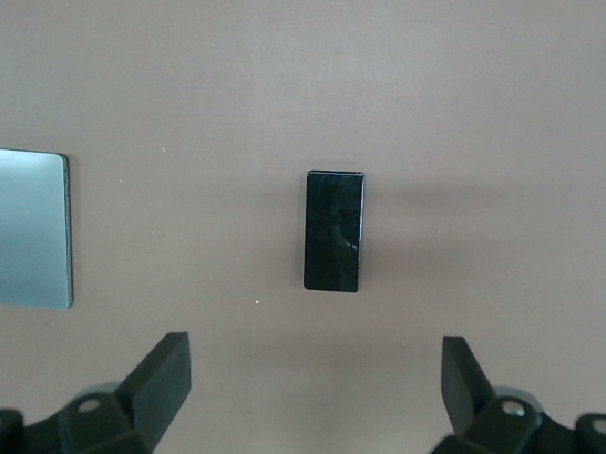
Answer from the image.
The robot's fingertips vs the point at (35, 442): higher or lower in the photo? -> Higher.
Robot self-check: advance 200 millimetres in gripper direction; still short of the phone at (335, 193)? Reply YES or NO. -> YES.
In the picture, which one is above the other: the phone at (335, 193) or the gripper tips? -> The phone at (335, 193).
